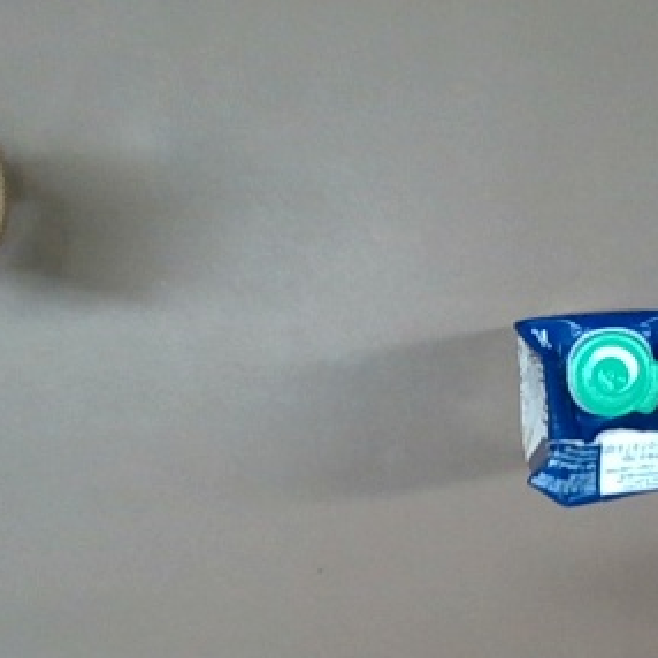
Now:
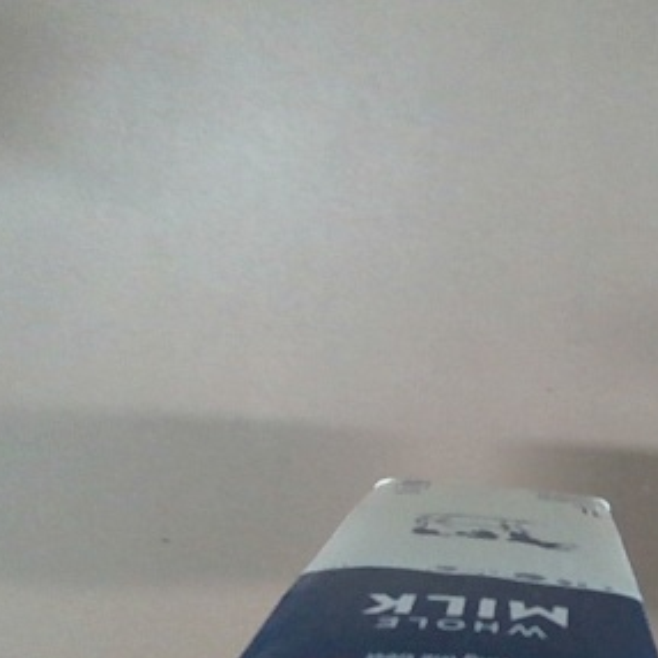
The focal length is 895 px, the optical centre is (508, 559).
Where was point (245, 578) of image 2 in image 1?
[387, 594]
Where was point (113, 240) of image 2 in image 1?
[265, 337]
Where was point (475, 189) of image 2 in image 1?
[539, 258]
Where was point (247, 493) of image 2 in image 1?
[383, 522]
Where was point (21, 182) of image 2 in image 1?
[193, 303]
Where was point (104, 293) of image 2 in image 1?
[260, 378]
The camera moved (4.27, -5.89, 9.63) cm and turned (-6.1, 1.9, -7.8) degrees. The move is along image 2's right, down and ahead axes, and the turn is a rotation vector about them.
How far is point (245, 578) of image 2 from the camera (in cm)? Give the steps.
In image 1: (387, 594)
Lens distortion: small
With the camera's turn undone = (387, 594) rotated by (6.1, -1.9, 7.8) degrees = (359, 480)
Disparity in x = 359 - 245 = 114 px
Pixels from centre = 359 - 508 = -149 px
Depth = (focal length * move right - pixels from centre * move ahead) / disparity = (895 * 4.27 - (-149) * 9.63) / 114 = (3821.65 - (-1434.87)) / 114 = 5256.52 / 114 = 46.1 cm
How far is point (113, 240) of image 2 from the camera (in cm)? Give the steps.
In image 1: (265, 337)
Lens distortion: small
With the camera's turn undone = (265, 337) rotated by (6.1, -1.9, 7.8) degrees = (264, 195)
Disparity in x = 264 - 113 = 151 px
Pixels from centre = 264 - 508 = -244 px
Depth = (focal length * move right - pixels from centre * move ahead) / disparity = (895 * 4.27 - (-244) * 9.63) / 151 = (3821.65 - (-2349.72)) / 151 = 6171.37 / 151 = 40.9 cm
